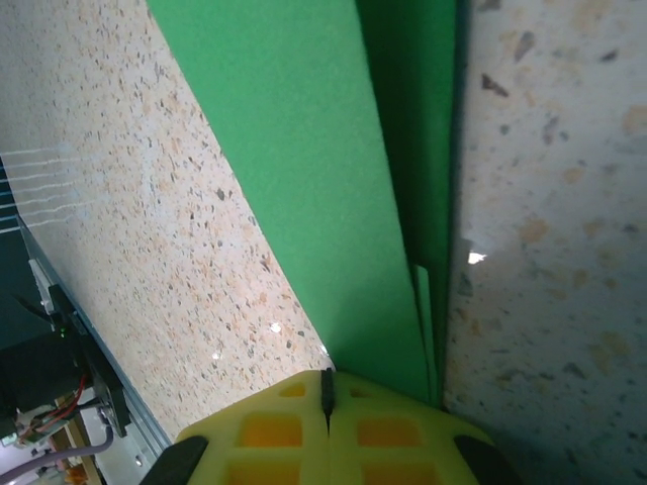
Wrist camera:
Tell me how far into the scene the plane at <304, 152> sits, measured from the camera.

I'd say 6.4 centimeters.

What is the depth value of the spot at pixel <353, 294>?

The camera is 7.2 centimeters from the spot at pixel <353, 294>.

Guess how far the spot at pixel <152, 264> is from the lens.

Depth: 17.3 centimeters.

